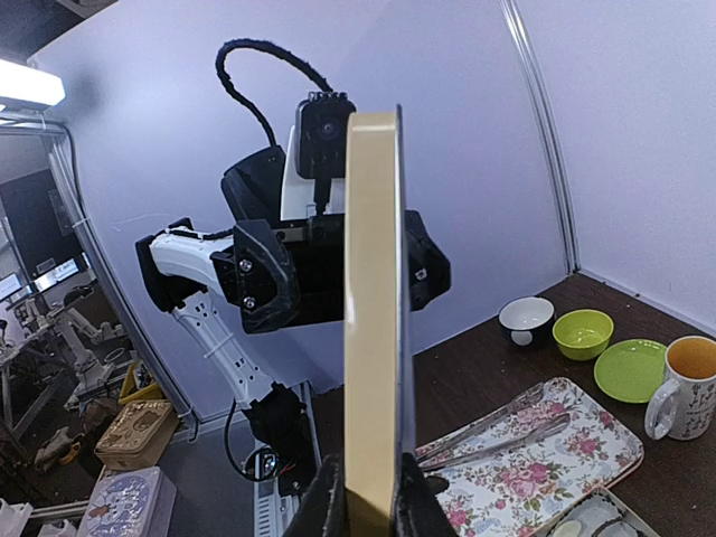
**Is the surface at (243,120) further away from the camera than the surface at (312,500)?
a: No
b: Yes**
b

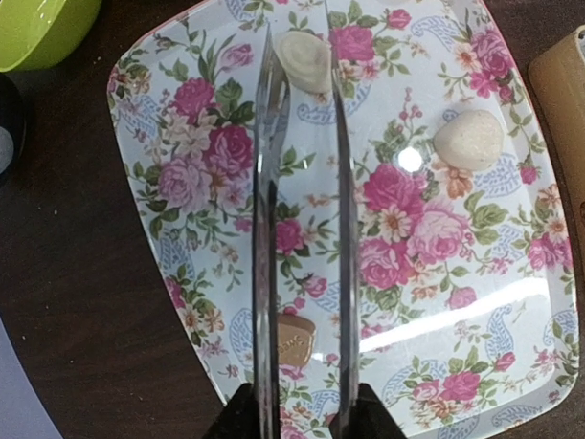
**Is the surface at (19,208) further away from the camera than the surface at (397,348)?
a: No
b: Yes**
b

